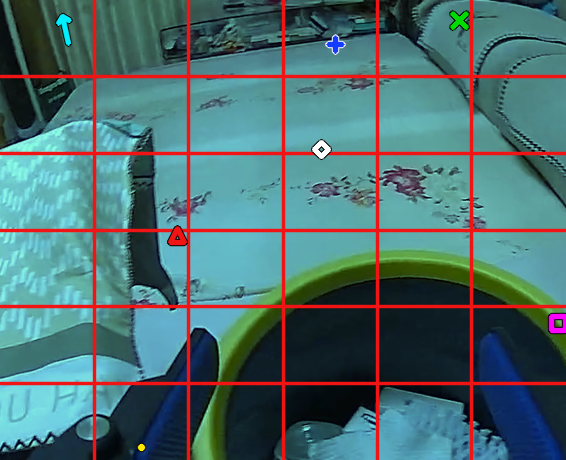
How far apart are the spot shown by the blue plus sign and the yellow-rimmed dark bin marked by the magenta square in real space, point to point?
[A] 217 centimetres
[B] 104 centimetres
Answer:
[A] 217 centimetres
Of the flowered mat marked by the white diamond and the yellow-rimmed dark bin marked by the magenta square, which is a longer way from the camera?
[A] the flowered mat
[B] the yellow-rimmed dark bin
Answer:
[A] the flowered mat
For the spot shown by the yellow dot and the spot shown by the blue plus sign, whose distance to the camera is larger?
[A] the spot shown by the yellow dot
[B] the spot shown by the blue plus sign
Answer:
[B] the spot shown by the blue plus sign
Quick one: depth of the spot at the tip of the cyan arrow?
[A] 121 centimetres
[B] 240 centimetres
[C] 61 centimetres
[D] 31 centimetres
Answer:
[B] 240 centimetres
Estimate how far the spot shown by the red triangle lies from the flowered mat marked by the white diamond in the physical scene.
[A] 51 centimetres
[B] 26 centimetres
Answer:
[A] 51 centimetres
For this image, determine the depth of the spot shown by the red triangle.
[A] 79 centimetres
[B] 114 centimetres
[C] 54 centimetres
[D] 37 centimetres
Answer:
[B] 114 centimetres
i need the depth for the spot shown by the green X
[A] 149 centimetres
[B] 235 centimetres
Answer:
[A] 149 centimetres
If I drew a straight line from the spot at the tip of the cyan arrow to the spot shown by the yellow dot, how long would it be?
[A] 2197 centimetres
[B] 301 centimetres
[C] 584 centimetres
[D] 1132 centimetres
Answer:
[B] 301 centimetres
